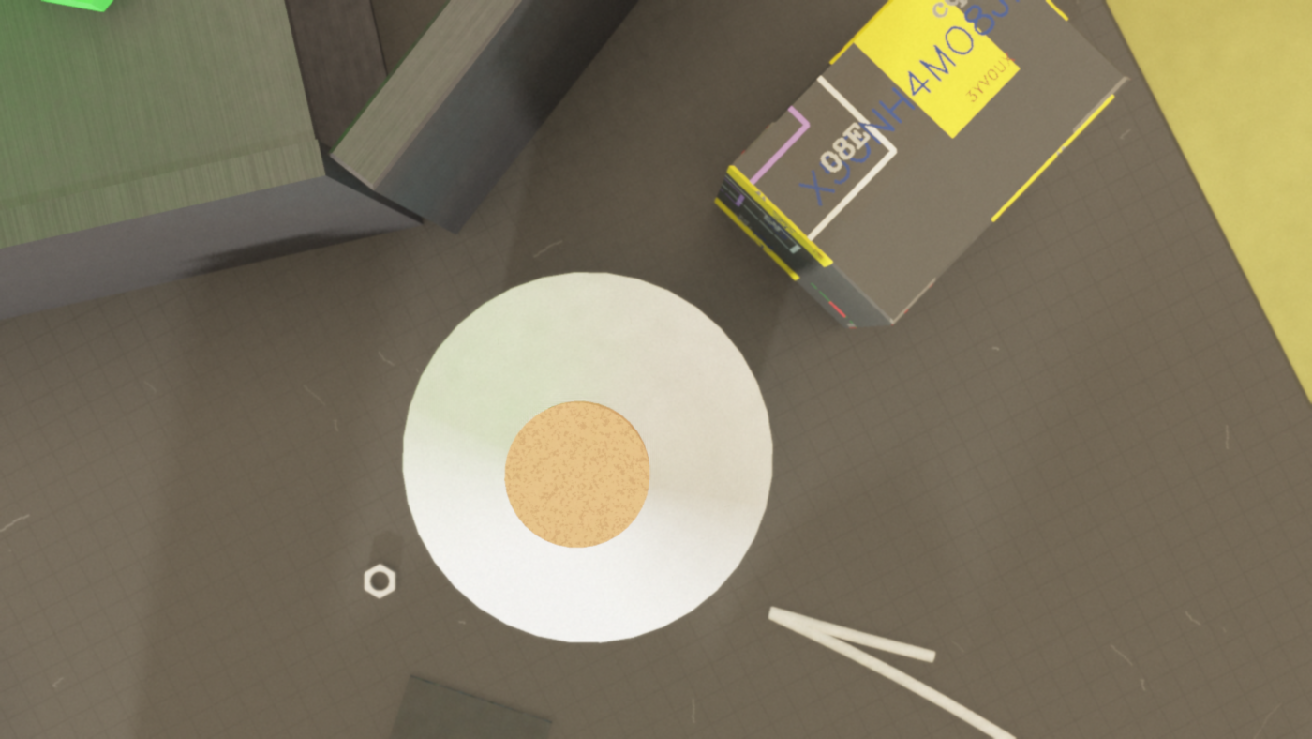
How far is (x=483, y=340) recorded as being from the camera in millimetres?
566

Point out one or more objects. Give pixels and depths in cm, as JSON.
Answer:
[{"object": "nut", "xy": [377, 591], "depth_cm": 80.8}]

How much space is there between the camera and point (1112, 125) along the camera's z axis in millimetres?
812

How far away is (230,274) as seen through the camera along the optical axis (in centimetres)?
81.2

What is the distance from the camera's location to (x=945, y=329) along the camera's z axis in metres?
0.812

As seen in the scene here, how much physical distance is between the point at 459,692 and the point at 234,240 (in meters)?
0.190

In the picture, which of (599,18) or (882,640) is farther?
(882,640)

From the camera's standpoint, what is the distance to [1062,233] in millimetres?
812

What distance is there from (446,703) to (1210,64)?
1038mm

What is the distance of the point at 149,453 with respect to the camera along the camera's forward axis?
813 millimetres

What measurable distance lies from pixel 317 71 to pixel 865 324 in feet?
0.686

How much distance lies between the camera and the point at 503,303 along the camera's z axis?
57.5 centimetres

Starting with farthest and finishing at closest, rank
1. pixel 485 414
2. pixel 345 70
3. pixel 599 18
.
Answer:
pixel 345 70
pixel 599 18
pixel 485 414

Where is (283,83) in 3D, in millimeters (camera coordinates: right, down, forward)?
(-87, -67, 571)

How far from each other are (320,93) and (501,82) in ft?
0.574

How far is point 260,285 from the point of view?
2.665 feet

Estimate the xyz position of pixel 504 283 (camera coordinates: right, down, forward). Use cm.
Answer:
(-5.0, -2.9, 81.2)

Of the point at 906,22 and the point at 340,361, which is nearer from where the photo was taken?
the point at 906,22
